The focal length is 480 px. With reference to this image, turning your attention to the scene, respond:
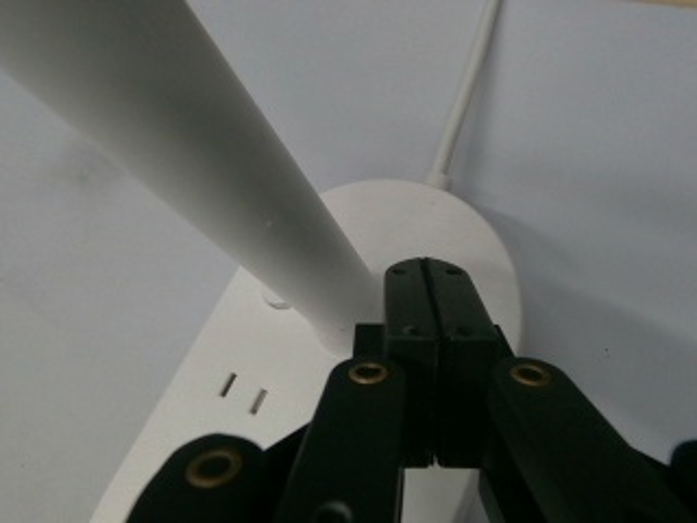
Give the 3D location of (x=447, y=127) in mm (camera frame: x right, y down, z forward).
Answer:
(41, -55, 192)

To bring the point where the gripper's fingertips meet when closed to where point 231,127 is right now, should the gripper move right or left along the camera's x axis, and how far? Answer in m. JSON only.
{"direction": "left", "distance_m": 0.032}

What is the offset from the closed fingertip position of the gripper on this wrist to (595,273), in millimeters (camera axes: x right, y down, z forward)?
(69, -2, 43)

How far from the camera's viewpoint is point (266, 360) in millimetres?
149

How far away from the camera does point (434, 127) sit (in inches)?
7.94

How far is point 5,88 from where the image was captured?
1.125ft

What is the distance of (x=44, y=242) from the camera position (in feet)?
0.841

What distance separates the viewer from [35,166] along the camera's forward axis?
289 mm

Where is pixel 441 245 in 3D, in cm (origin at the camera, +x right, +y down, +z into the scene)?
(2.9, -0.5, 14.8)

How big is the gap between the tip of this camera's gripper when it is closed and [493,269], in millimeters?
40

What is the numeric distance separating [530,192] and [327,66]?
0.412 ft

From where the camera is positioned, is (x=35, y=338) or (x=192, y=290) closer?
(x=192, y=290)

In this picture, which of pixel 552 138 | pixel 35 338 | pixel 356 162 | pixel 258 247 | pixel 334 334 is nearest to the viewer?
pixel 258 247

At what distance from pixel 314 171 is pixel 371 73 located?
2.31 inches

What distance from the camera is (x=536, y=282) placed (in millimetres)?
161

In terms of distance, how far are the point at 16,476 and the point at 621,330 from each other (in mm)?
238

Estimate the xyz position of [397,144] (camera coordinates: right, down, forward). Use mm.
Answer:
(22, -50, 204)

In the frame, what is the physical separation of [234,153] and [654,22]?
0.660 feet

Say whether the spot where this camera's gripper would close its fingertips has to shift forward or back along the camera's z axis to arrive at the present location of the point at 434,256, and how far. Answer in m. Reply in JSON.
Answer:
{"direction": "forward", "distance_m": 0.035}

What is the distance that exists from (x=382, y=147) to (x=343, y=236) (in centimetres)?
11.5

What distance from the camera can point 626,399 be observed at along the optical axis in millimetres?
137

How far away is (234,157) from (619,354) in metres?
0.132

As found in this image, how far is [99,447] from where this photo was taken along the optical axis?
0.192 m

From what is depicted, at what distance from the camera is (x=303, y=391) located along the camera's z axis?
0.460ft

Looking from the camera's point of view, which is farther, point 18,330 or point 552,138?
point 18,330

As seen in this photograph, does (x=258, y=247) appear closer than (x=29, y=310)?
Yes

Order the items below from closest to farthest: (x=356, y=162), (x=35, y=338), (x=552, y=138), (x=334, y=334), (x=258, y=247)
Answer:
(x=258, y=247)
(x=334, y=334)
(x=552, y=138)
(x=356, y=162)
(x=35, y=338)
